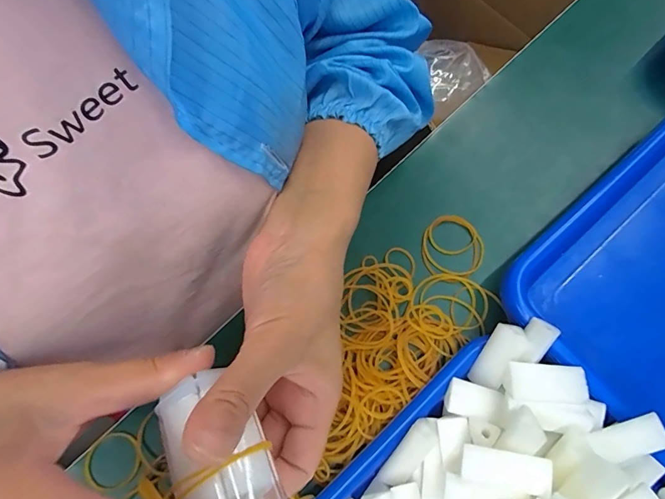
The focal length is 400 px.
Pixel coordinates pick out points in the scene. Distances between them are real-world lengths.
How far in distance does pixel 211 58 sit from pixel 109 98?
43 millimetres

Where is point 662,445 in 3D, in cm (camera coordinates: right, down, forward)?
(17.7, 10.5, 19.6)

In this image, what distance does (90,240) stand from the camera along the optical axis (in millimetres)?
196

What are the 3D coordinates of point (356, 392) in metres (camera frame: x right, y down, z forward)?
(0.017, 0.092, 0.259)

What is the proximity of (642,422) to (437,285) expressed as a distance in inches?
5.72

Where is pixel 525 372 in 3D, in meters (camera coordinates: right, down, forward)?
(0.113, 0.072, 0.224)

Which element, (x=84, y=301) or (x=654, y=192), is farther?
(x=654, y=192)

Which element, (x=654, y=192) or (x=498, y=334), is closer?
(x=498, y=334)

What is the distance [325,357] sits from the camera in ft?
0.664

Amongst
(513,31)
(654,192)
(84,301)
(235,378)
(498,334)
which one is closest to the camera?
(235,378)

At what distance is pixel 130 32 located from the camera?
6.10 inches

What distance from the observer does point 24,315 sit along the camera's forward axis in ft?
0.662

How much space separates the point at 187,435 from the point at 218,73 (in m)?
0.147

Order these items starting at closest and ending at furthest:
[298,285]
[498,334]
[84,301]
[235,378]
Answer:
[235,378], [298,285], [84,301], [498,334]

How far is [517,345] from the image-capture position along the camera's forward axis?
9.15 inches

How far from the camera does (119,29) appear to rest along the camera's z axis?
154 millimetres

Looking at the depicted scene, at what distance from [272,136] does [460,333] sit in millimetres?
183

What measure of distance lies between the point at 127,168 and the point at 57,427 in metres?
0.106

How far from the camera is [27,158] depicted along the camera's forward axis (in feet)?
0.548

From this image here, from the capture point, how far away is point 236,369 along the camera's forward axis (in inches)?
6.71

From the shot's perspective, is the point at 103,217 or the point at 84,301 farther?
the point at 84,301

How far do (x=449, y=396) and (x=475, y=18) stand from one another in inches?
26.23

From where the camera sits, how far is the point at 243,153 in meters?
0.208
